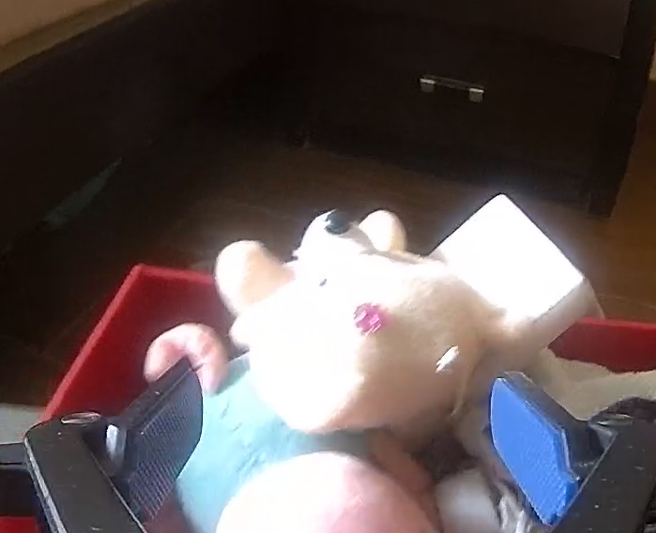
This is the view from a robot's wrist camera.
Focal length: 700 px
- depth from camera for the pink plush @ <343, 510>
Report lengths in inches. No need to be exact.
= 7
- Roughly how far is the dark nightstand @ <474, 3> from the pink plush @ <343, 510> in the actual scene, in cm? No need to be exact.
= 79
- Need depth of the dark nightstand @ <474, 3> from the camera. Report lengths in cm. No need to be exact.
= 84
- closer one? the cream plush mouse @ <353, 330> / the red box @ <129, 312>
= cream plush mouse
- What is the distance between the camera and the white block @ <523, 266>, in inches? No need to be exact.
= 10
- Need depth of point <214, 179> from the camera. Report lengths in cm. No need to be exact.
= 98
